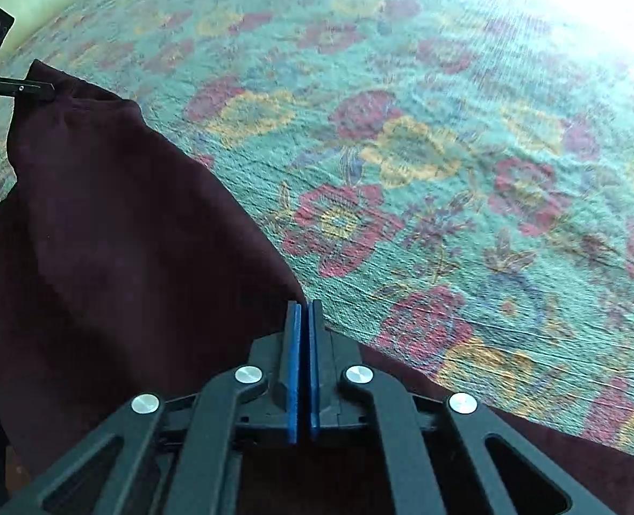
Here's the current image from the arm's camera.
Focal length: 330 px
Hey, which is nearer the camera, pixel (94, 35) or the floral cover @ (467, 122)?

the floral cover @ (467, 122)

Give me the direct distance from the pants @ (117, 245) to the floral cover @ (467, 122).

0.287 m

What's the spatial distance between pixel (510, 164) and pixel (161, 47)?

0.412 m

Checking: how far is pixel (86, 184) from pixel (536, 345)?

0.350 m

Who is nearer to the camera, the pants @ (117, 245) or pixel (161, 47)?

the pants @ (117, 245)

